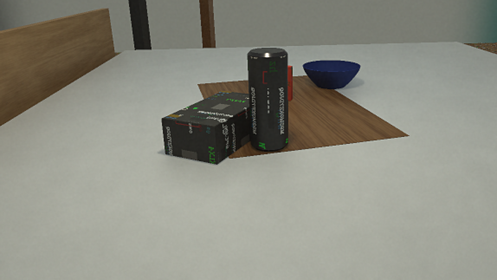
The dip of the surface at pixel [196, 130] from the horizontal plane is 90°.
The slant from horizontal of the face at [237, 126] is 90°.
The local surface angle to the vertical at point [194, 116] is 90°.
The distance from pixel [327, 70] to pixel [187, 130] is 484 millimetres.
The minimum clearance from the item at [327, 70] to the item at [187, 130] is 229 millimetres.
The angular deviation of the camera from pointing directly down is 68°.
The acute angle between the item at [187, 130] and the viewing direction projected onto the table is 30°.
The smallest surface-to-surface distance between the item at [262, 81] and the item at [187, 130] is 6 millimetres.
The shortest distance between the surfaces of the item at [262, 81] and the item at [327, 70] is 269 millimetres.
